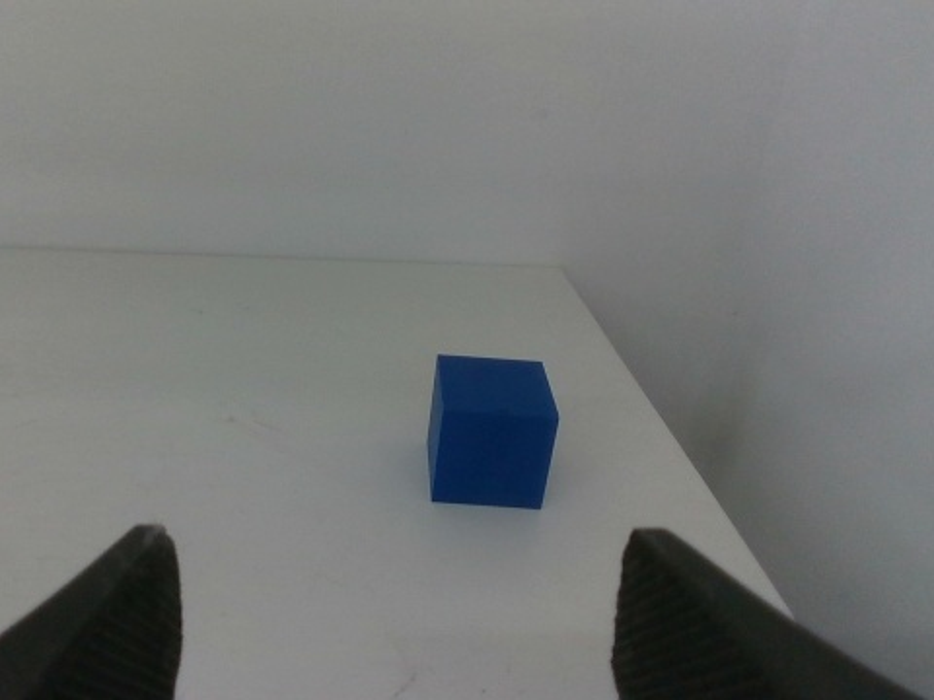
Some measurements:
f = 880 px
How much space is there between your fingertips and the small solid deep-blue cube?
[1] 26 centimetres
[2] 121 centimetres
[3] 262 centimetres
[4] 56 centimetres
[1] 26 centimetres

